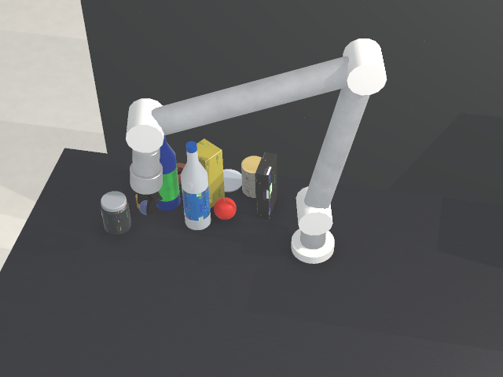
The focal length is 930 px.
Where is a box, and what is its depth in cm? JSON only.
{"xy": [266, 185], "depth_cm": 263.5}
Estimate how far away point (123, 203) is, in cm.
263.5
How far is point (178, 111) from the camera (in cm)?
225.3
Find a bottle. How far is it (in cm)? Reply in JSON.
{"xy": [195, 191], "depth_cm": 259.3}
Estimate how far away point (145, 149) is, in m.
2.295
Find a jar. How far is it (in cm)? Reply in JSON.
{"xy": [115, 213], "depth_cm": 263.2}
